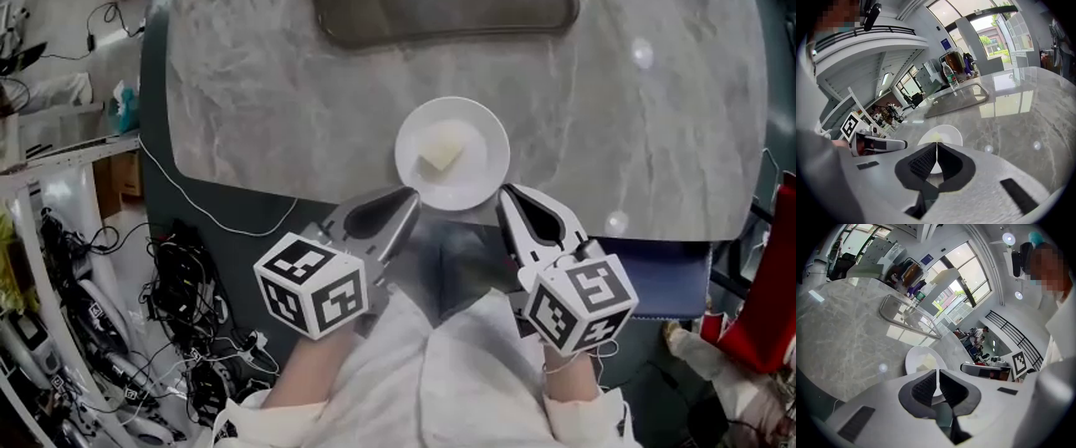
Input: Find out if the spot at <953, 309> is farther than 9 m from the camera
1: Yes
2: No
Output: 2: No
Input: Judging from the image, how far is the plate @ <920, 357> from the spot at <988, 299>?
1: 5.53 m
2: 2.67 m
Output: 1: 5.53 m
Input: I want the one farther from the camera, the spot at <931, 332> or the plate @ <920, 357>.
1: the spot at <931, 332>
2: the plate @ <920, 357>
Output: 1: the spot at <931, 332>
Input: Depth comparison between the spot at <977, 320> and the spot at <948, 287>: which is farther?
1: the spot at <977, 320>
2: the spot at <948, 287>
Output: 1: the spot at <977, 320>
Input: Measure the spot at <953, 309> to the spot at <977, 320>, straight line.
1: 1.36 m
2: 0.44 m
3: 2.38 m
4: 0.77 m
Output: 3: 2.38 m
Input: So how far away from us is the spot at <988, 299> in this picture?
1: 5.73 m
2: 9.27 m
3: 15.01 m
4: 3.54 m
Output: 4: 3.54 m
